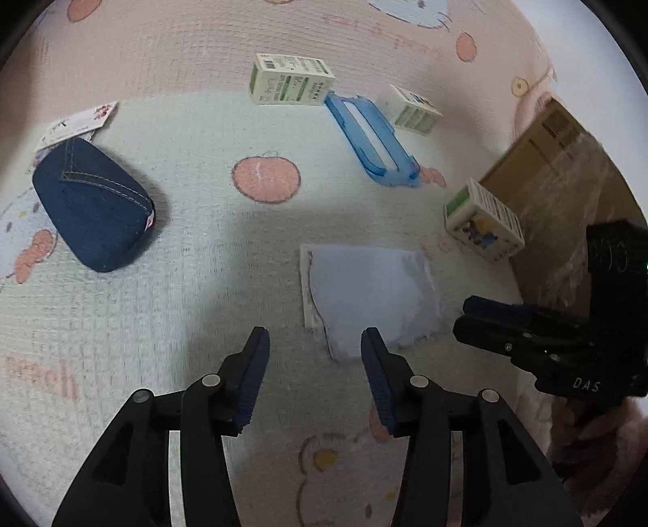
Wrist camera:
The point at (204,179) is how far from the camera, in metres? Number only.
0.15

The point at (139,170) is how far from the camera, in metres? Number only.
0.14

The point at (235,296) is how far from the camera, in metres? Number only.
0.13

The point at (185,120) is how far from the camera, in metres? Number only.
0.17

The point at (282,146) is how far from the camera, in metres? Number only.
0.19

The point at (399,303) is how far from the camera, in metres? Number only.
0.16

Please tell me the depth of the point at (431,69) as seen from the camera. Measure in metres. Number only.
0.27

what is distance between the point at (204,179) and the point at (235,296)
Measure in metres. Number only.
0.09

